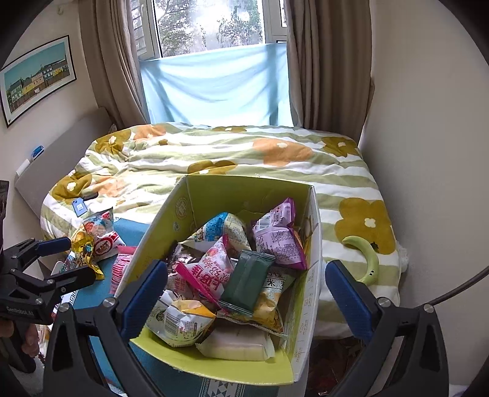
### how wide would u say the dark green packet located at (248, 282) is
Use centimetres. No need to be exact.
5

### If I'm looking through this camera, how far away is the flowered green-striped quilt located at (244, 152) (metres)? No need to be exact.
0.91

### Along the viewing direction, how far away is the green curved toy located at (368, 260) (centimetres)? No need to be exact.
49

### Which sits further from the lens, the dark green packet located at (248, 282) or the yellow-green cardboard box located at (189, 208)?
yellow-green cardboard box

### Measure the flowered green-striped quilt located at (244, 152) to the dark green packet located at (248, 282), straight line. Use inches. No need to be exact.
30

